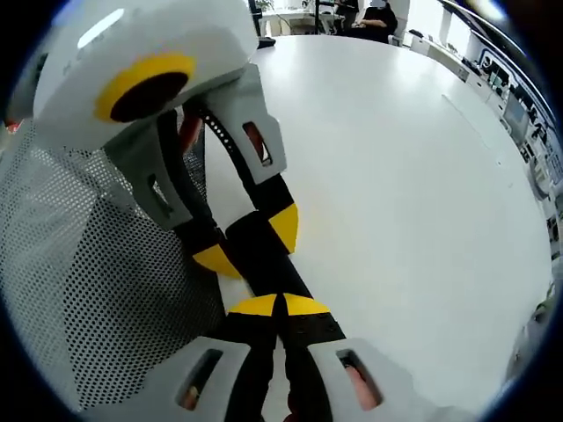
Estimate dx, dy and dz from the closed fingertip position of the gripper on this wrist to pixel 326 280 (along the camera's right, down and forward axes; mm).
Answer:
(27, 1, 13)

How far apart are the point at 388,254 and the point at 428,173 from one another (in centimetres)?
12.8

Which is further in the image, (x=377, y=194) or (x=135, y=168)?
(x=377, y=194)

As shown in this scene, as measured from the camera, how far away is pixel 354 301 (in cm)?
13.0

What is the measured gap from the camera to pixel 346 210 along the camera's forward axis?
165 mm

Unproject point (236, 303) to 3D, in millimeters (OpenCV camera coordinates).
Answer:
(-36, 75, 134)

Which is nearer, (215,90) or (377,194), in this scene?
(215,90)

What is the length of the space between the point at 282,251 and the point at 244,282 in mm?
41

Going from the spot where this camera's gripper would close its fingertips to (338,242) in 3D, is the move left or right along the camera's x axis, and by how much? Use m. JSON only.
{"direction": "right", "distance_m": 0.039}

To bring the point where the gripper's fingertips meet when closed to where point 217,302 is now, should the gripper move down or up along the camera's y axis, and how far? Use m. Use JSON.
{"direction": "down", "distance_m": 0.021}

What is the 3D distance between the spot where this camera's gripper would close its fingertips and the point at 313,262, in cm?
2.9

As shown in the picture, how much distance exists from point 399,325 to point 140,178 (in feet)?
0.72

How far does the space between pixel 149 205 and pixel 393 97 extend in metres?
0.39

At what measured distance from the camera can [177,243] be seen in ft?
0.48

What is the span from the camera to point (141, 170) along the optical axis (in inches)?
3.05

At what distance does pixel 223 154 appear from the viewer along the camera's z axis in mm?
203

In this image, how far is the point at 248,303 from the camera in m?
0.10

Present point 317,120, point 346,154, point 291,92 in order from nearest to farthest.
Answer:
point 346,154
point 317,120
point 291,92

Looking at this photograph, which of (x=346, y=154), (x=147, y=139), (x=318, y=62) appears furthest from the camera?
(x=318, y=62)

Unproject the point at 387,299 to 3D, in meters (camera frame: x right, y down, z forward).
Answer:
(0.092, 0.076, 0.127)

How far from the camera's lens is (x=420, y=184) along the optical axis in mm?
170

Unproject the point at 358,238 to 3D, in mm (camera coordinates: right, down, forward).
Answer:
(69, 24, 153)

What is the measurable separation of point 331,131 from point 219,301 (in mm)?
221

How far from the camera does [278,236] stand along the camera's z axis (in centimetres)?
14.1

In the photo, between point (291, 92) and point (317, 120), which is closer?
point (317, 120)

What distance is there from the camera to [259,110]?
0.09 m

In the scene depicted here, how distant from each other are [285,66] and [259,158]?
34.6 cm
